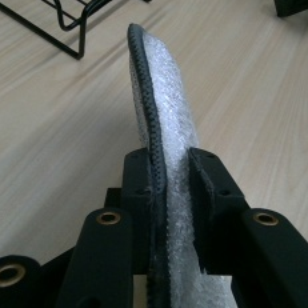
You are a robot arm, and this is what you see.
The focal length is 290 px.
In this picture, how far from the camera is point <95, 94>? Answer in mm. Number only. 205
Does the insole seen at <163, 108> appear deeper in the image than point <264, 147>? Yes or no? no
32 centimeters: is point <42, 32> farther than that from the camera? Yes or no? no
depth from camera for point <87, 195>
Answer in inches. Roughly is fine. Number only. 7
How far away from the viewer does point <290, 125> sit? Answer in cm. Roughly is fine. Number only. 24
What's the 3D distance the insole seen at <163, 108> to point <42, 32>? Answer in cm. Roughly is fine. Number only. 15
